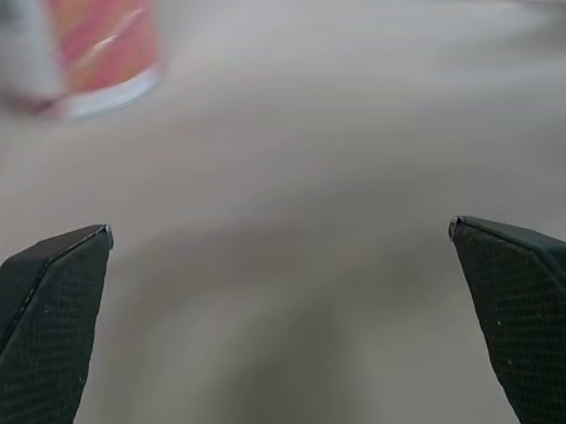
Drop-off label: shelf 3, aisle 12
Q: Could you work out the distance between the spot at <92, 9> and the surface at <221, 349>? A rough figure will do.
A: around 12 cm
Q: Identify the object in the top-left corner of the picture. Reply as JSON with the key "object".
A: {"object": "blurry red and white cylinder, possibly a can"}
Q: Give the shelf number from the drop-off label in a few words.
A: Shelf 3
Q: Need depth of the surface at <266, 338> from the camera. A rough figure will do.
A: around 12 cm
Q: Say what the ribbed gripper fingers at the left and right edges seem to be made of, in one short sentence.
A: They seem to be made of dark rubber or a similar soft plastic.
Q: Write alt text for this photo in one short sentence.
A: Two dark ribbed gripper fingers frame a blurry pale surface, with a red and white cylindrical object at the top left.
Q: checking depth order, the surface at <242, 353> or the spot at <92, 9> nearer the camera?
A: the surface at <242, 353>
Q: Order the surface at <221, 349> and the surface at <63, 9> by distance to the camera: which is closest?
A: the surface at <221, 349>
